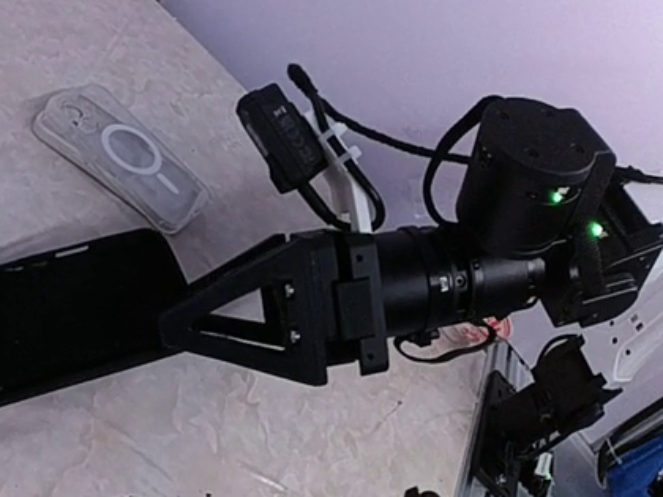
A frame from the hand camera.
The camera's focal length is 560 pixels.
> the depth at point x=619, y=325?
51.7 centimetres
> Of point x=537, y=179 and point x=651, y=467, which lies nearer to the camera?
point x=537, y=179
> Please verify whether the lens is less than 60 centimetres from point x=483, y=286. Reply YES or NO.
YES
